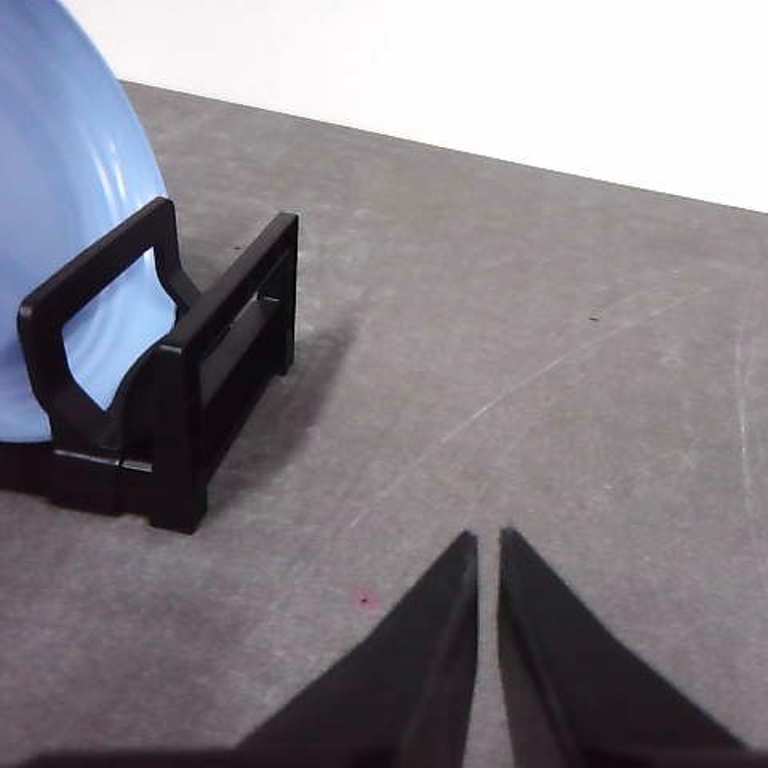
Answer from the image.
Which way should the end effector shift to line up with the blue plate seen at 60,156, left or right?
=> left
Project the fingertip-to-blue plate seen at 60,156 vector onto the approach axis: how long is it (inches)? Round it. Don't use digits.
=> nine inches
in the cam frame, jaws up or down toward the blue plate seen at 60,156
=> up
